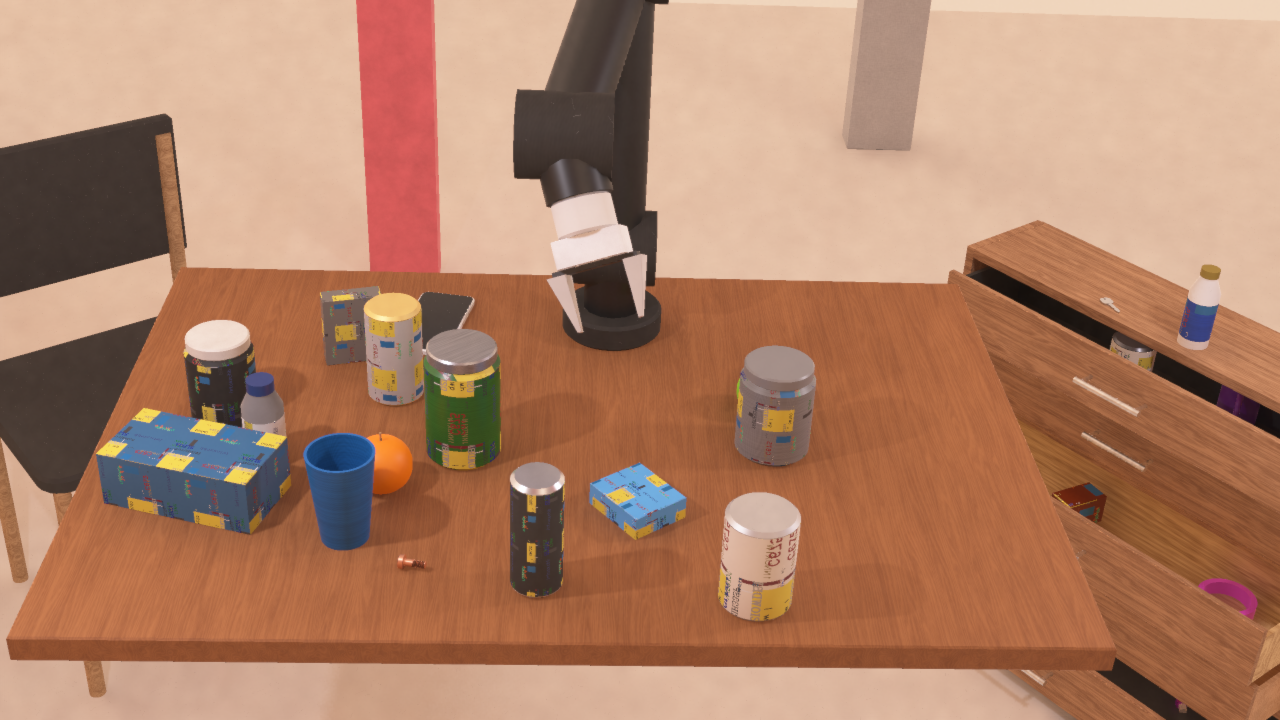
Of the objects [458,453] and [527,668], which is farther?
[527,668]

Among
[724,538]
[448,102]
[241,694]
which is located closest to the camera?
[724,538]

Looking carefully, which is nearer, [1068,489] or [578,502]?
[578,502]

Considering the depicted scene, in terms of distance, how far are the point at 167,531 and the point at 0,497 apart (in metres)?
1.402

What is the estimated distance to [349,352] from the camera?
6.368 ft

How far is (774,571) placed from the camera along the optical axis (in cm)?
152.6

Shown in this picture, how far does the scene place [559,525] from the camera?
5.060 feet

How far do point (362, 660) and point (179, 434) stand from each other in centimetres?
34.7

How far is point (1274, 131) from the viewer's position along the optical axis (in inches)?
205.01

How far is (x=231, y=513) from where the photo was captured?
1.637 meters

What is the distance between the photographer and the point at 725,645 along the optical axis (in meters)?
1.530

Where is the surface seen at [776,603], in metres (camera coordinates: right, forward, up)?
(0.134, 1.549, -0.239)

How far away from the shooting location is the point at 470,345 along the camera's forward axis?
1722 millimetres

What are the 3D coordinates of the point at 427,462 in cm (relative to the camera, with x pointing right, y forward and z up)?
(-23.9, 177.3, -11.5)

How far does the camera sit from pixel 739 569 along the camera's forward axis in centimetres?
153.1

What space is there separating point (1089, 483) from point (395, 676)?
4.209ft

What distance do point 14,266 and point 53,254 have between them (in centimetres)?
6.8
